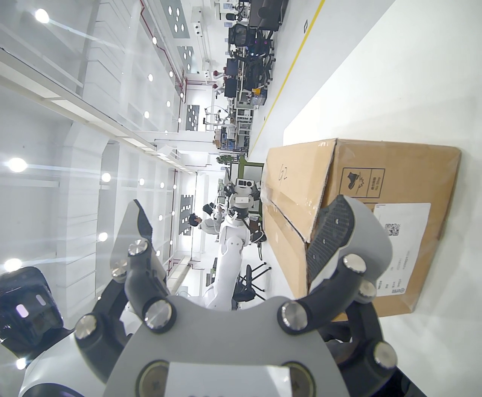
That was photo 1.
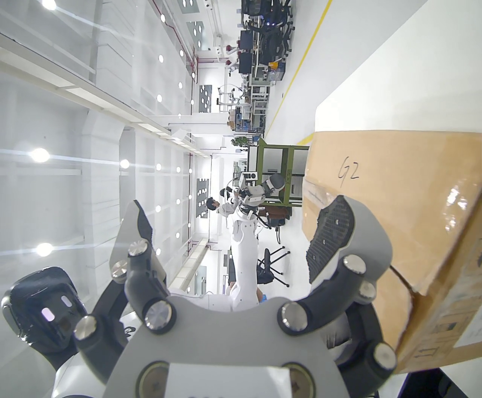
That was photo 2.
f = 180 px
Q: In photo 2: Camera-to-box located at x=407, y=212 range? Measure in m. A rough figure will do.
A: 0.16m.
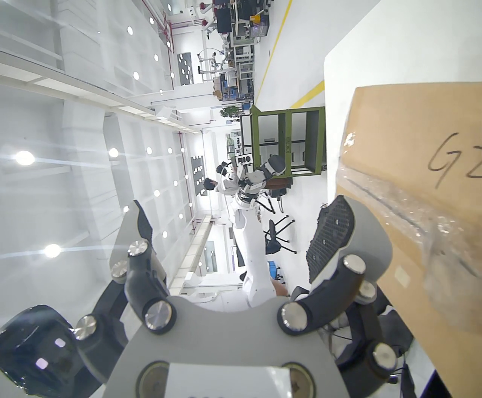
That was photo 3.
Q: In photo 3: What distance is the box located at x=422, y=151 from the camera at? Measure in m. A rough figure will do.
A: It's roughly 0.14m from the lens.
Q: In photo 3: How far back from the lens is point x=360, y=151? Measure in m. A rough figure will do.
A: About 0.22m.
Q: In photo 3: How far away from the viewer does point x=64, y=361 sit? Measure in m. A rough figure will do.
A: Depth: 0.35m.
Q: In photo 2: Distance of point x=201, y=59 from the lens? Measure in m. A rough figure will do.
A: I'd say 6.53m.
